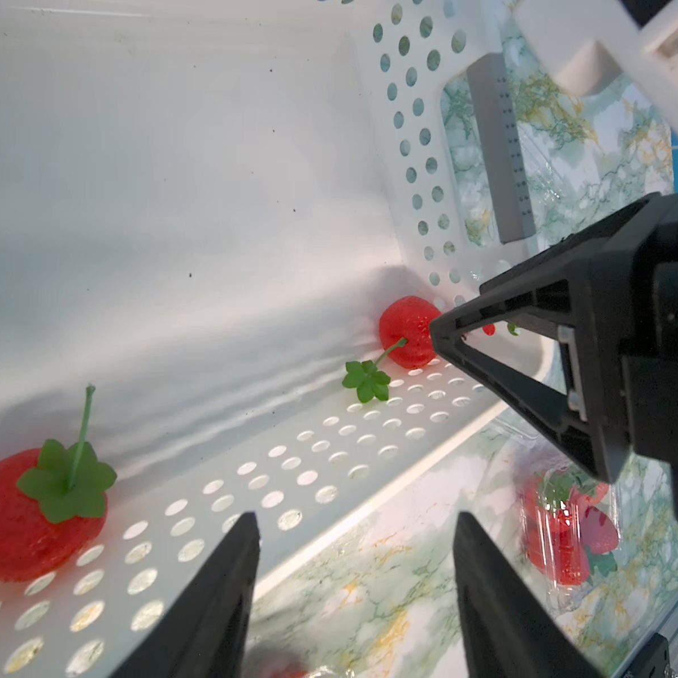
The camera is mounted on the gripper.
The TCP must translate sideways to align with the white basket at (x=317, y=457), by 1.3 centimetres left.
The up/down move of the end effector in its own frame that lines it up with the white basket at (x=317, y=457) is 3.8 centimetres down.
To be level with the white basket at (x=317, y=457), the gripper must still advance 6.2 centimetres.
